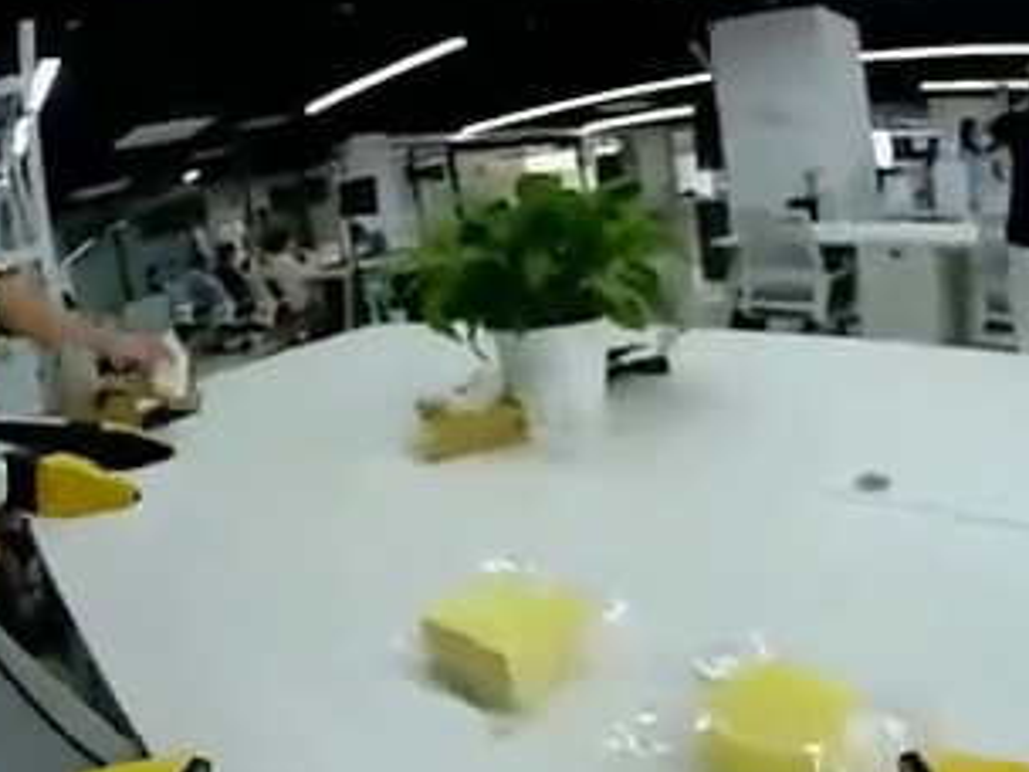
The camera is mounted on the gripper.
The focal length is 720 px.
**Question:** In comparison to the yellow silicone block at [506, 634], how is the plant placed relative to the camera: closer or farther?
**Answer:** Farther

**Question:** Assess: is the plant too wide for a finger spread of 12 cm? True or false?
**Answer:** True

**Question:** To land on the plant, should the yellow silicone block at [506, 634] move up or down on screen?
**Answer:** Up

